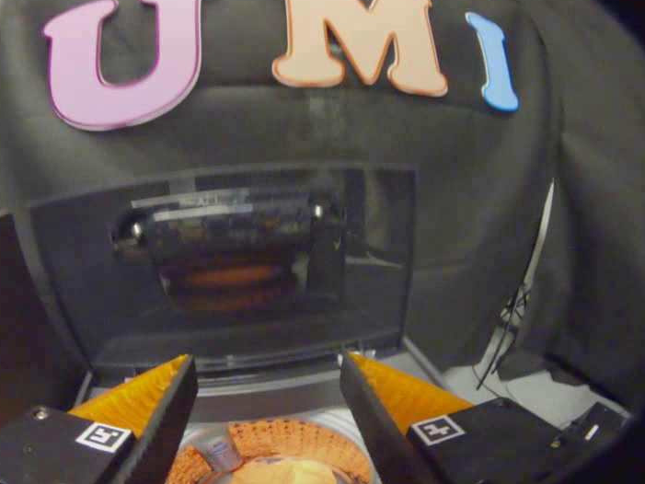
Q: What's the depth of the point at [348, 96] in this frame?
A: 41.1 cm
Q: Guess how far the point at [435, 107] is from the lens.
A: 46.9 cm
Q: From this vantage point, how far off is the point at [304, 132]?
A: 41.7 cm
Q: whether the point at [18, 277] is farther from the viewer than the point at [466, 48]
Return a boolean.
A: False
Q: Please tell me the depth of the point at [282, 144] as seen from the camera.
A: 41.5 cm
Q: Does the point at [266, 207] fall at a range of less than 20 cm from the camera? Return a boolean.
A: False
